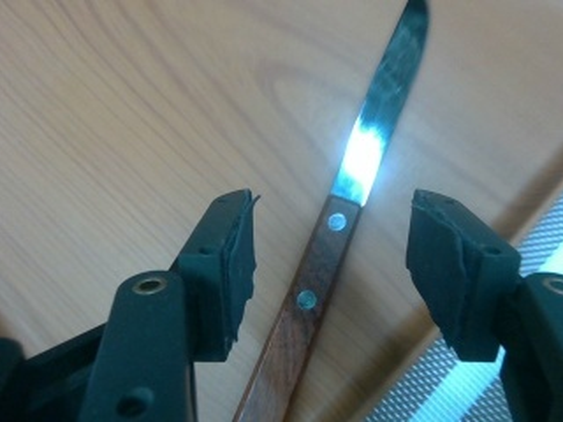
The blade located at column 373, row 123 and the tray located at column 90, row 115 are 11 centimetres apart.
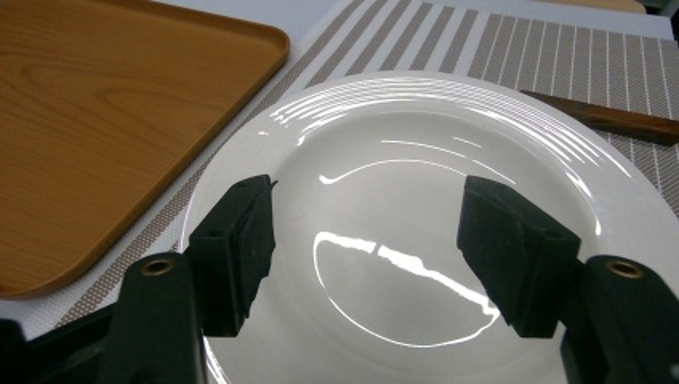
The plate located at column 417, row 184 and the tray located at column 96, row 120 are 23 centimetres apart.
